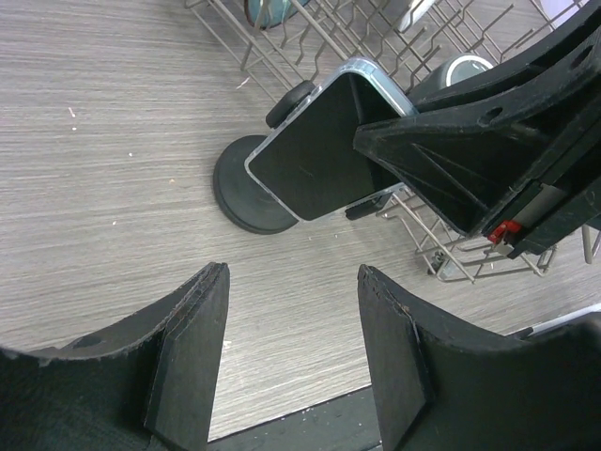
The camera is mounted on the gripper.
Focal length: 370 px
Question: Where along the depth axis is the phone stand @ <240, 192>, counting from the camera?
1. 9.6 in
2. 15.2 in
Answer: 2

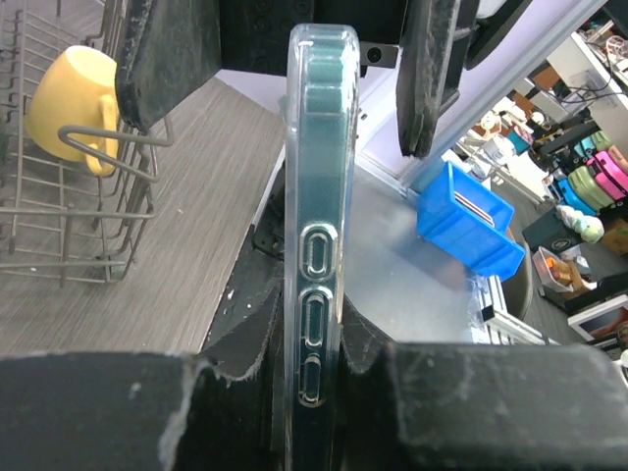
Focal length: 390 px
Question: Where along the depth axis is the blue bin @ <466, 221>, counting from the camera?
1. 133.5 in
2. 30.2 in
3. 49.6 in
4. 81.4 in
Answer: 2

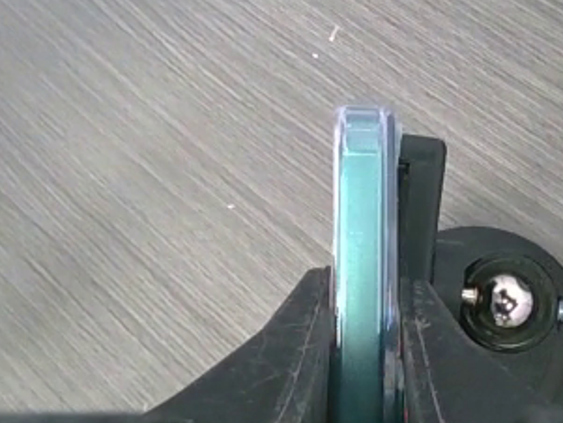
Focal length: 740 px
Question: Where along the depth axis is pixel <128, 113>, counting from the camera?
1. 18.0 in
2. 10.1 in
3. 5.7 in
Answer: 1

